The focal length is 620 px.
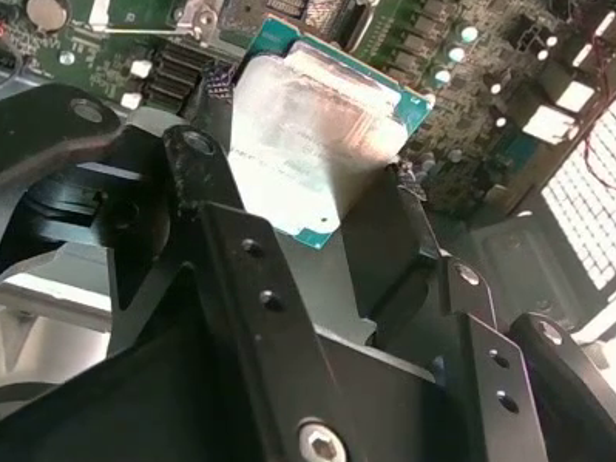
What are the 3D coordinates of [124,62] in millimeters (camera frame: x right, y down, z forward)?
(-100, -91, 321)

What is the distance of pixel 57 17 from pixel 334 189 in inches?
8.75

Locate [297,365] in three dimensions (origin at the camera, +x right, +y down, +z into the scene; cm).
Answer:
(-0.1, 1.5, 7.2)

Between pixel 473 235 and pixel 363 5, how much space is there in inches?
5.43

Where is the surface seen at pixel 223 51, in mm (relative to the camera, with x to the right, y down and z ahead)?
(-45, -95, 317)

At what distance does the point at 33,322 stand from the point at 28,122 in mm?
364

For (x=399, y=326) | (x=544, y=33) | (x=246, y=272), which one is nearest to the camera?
(x=246, y=272)

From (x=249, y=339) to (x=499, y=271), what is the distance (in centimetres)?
26.9

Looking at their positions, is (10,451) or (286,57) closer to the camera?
(10,451)

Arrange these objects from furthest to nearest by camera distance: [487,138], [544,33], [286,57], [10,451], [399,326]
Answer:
[487,138] > [544,33] > [286,57] > [399,326] > [10,451]

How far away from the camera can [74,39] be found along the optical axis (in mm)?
311

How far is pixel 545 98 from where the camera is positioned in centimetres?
32.3

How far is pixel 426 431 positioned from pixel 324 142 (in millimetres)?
77

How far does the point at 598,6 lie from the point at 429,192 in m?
0.137

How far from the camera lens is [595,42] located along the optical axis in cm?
30.9

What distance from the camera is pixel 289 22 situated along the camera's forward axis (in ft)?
1.008

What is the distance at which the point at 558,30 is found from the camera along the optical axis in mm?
317

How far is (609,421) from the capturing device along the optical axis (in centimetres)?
10.2

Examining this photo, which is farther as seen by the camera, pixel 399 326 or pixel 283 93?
pixel 283 93

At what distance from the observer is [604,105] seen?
31.3 centimetres

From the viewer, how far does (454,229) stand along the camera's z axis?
37.2 cm

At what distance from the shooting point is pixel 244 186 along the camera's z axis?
14.6cm

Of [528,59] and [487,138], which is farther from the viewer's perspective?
[487,138]
